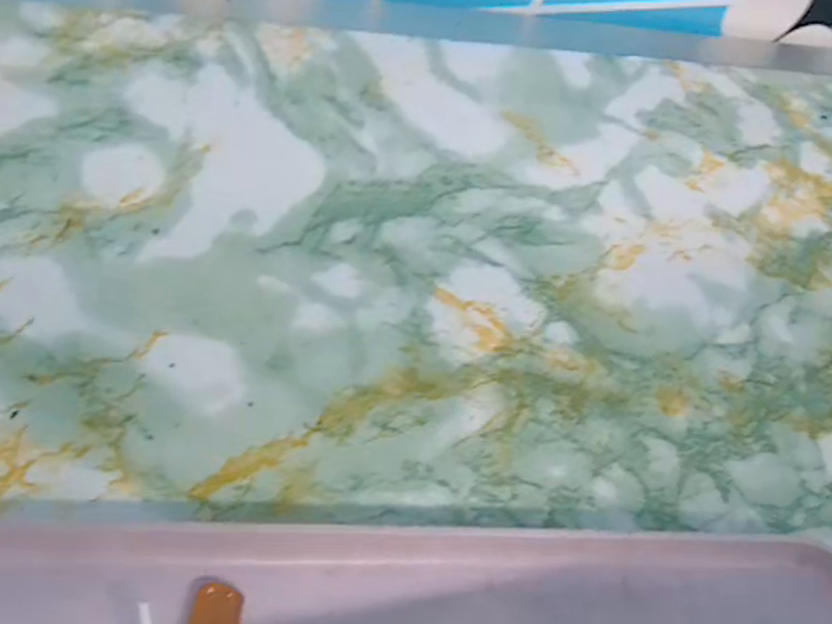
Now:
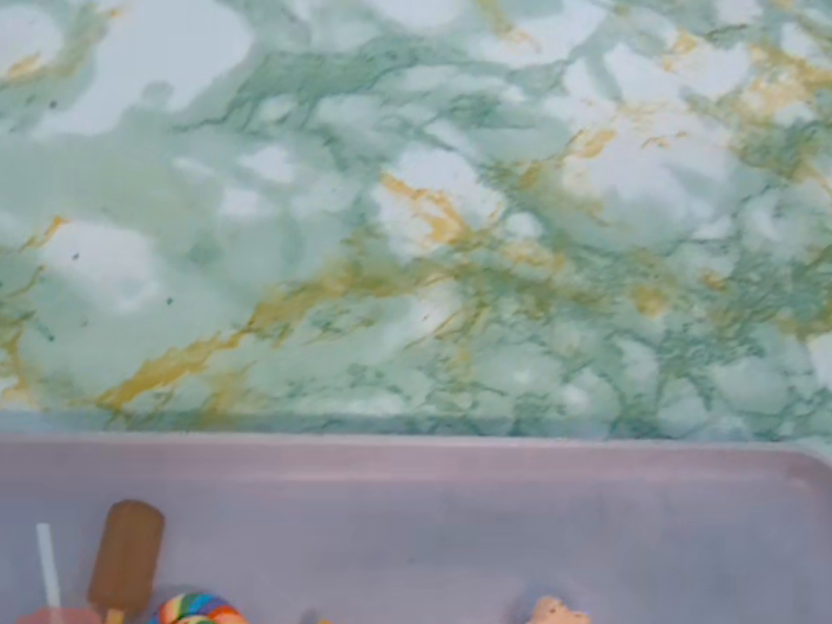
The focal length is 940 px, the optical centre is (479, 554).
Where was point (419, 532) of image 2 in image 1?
[464, 612]
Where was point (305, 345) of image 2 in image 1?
[365, 443]
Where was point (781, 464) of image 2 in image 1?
[790, 553]
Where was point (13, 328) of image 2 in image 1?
[118, 428]
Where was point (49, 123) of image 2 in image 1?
[152, 247]
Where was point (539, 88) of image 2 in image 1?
[577, 208]
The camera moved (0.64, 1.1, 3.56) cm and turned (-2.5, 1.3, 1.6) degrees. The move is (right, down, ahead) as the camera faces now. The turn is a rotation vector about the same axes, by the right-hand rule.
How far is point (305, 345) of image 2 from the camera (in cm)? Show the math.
In image 1: (365, 443)
Lens distortion: small, but non-square pixels can throw off triangulation
Depth ≈ 29.6 cm
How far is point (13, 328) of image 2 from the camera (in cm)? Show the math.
In image 1: (118, 428)
Lens distortion: small, but non-square pixels can throw off triangulation
Depth ≈ 26.1 cm
